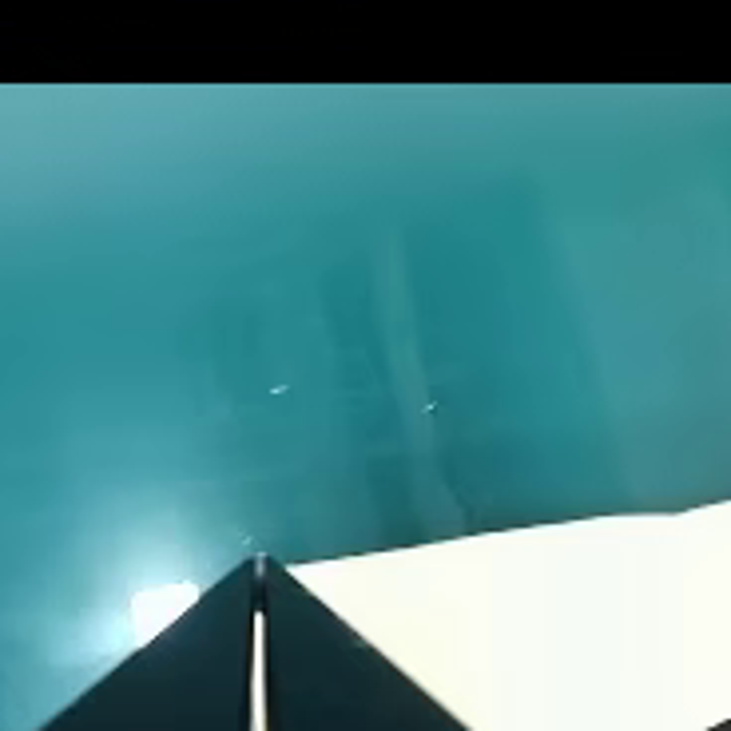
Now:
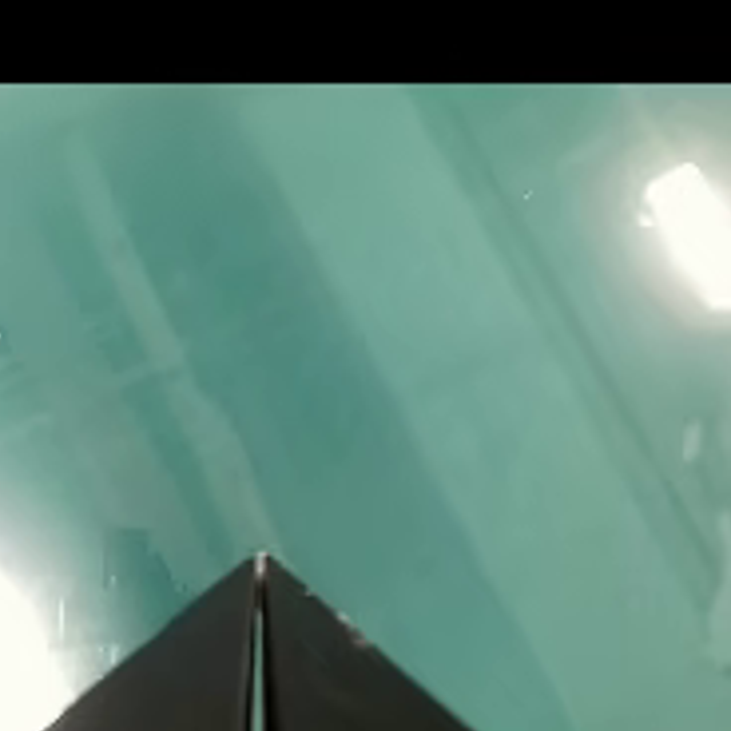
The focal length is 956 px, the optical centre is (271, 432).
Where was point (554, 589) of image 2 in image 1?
out of view
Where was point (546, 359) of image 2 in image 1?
out of view
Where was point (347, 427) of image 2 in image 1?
out of view
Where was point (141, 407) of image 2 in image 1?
[559, 510]
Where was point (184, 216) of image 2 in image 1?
[641, 338]
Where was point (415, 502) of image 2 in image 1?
out of view
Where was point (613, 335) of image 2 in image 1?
out of view
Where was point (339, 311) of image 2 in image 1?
out of view
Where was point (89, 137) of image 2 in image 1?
[564, 245]
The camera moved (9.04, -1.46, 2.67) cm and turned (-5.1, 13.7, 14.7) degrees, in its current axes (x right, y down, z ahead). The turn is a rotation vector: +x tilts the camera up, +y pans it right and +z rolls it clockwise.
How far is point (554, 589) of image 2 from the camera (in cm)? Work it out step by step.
In image 1: out of view, so can't triangulate
Estimated depth ≈ 47.1 cm
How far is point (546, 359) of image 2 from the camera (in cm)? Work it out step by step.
In image 1: out of view, so can't triangulate
Estimated depth ≈ 49.2 cm
